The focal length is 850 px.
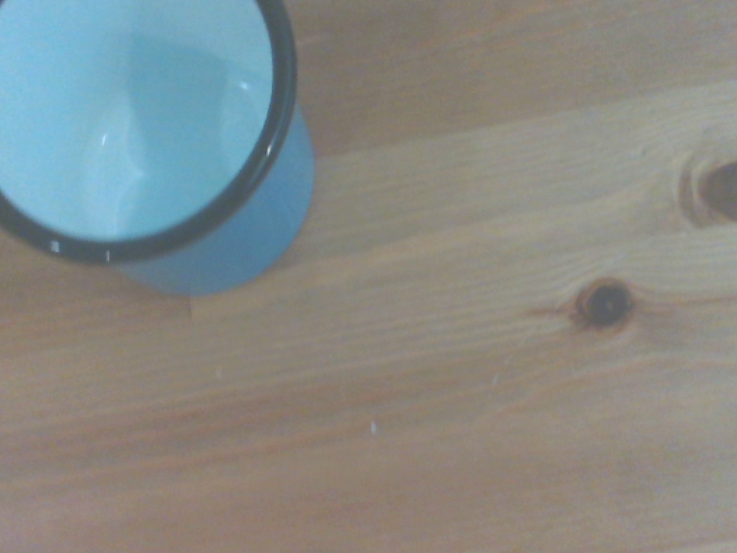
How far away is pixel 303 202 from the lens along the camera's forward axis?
27.6cm

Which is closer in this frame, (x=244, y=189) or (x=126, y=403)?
(x=244, y=189)

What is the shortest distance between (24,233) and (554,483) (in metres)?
0.170

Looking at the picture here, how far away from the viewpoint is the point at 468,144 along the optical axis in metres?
0.286

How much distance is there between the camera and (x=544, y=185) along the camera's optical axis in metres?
0.282

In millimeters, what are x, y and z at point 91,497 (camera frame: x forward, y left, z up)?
(275, 89, -72)

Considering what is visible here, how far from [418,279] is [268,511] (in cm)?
8.9

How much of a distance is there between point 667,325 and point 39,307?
0.677ft

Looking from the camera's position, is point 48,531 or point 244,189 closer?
point 244,189

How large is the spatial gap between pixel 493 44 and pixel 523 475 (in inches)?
5.69

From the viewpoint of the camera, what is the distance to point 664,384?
0.268 metres

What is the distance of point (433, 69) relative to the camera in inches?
11.51

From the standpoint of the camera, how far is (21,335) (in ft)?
0.939

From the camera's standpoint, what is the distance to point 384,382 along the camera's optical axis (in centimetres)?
27.4

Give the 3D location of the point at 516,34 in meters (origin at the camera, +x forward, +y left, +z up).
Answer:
(0.292, -0.051, 0.083)

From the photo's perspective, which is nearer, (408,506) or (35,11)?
(35,11)

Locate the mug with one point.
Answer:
(122, 90)

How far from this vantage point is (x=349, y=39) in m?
0.297
